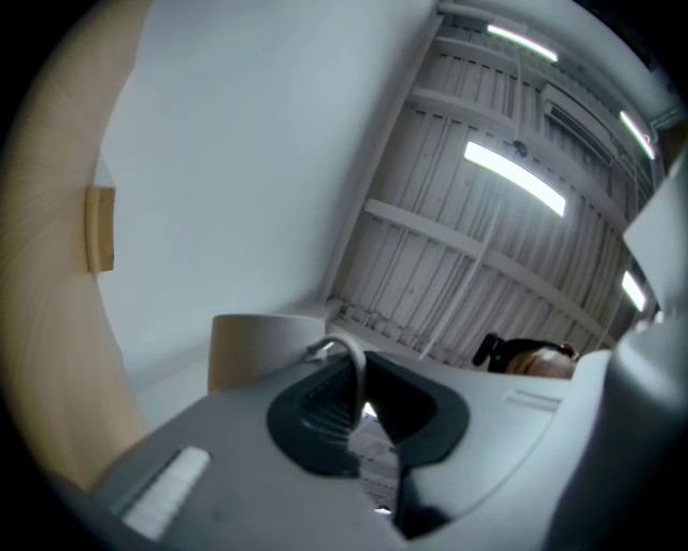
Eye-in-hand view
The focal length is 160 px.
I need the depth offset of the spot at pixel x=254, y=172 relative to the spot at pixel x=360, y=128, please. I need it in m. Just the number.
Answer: -0.47
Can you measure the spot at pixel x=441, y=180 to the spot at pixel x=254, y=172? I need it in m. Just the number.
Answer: 1.77
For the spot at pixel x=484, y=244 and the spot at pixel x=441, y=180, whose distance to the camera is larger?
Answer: spot at pixel x=441, y=180
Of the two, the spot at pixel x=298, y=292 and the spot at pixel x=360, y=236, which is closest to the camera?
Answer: spot at pixel x=298, y=292
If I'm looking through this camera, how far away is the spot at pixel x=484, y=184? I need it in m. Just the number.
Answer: 1.34
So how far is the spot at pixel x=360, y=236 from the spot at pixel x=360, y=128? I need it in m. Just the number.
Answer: 1.07
